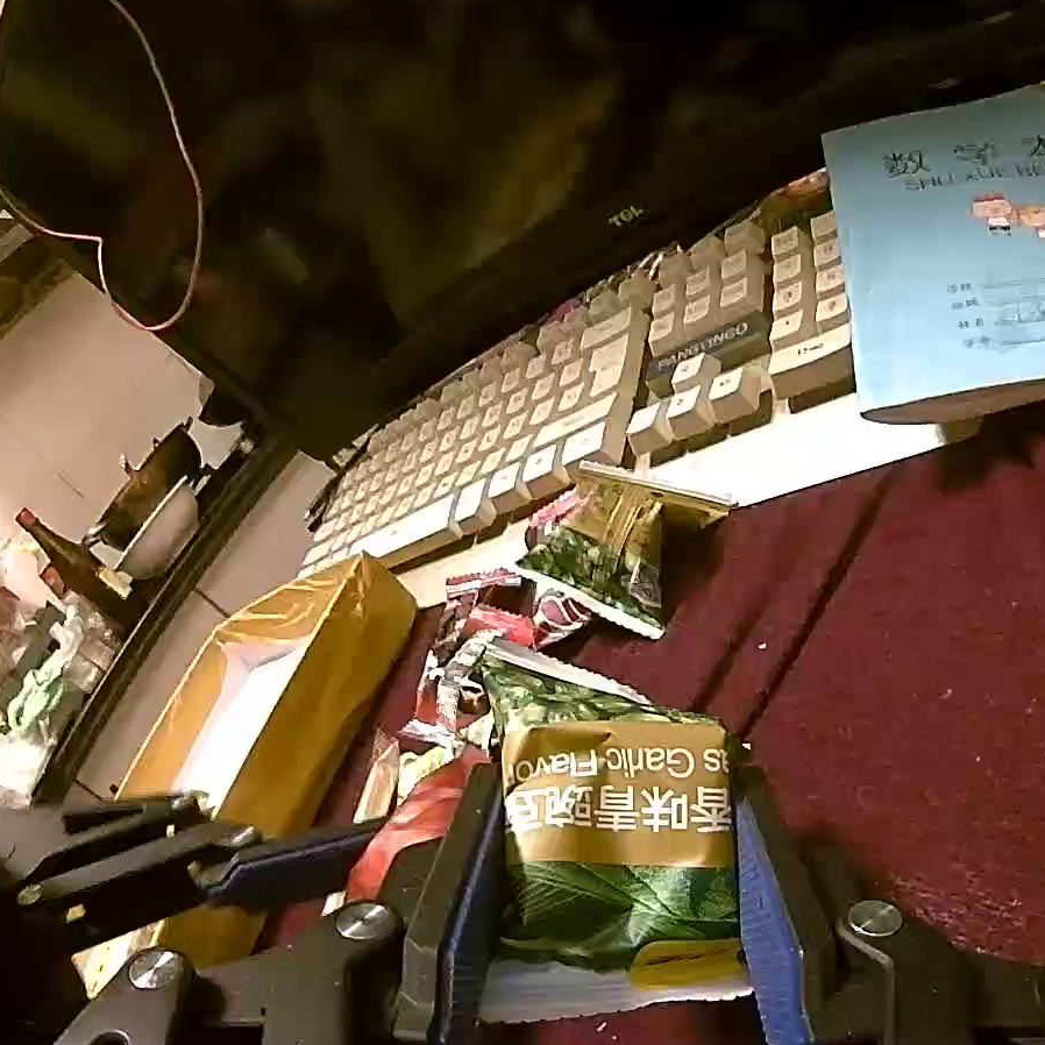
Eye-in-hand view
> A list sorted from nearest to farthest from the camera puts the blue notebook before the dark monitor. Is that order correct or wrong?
Correct.
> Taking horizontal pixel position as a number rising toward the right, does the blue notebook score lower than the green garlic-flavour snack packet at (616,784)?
No.
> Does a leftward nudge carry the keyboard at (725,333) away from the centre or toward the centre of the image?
Toward the centre.
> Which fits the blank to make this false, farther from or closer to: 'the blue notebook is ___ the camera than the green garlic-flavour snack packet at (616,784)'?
Closer to.
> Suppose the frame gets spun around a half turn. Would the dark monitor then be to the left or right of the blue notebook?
Right.
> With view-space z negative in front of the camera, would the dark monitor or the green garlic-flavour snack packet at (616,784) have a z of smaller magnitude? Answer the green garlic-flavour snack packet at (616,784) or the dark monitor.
The green garlic-flavour snack packet.
